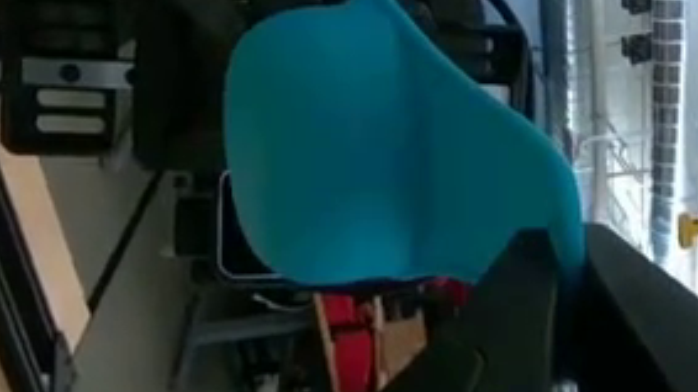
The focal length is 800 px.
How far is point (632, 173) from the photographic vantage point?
188.07 inches

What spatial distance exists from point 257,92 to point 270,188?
0.051 ft

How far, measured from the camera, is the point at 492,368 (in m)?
0.067

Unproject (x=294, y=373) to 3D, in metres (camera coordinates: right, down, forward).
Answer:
(-0.239, 0.842, 4.006)

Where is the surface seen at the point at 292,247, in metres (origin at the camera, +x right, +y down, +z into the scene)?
(-0.008, 0.008, 0.130)

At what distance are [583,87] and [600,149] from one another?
0.412 meters

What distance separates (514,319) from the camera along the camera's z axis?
0.248 feet

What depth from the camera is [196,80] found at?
257 millimetres

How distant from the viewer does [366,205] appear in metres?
0.125

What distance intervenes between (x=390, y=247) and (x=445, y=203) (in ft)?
0.039

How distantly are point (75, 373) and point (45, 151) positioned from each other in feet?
2.074

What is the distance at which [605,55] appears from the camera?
15.693 feet

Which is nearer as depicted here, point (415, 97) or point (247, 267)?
point (415, 97)

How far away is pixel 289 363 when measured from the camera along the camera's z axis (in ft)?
13.209

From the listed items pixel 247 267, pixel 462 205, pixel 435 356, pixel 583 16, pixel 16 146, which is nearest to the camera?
pixel 435 356

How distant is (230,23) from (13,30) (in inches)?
2.94

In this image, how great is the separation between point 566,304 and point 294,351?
4.027 m

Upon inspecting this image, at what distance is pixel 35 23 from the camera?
0.903 ft

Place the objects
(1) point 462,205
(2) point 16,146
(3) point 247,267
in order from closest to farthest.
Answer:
(1) point 462,205
(2) point 16,146
(3) point 247,267

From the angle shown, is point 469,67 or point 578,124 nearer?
point 469,67

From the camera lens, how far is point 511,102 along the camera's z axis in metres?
0.297

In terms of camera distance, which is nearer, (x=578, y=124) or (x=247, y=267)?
(x=247, y=267)

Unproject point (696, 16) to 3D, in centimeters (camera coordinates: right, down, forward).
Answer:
(184.9, -95.3, 397.8)
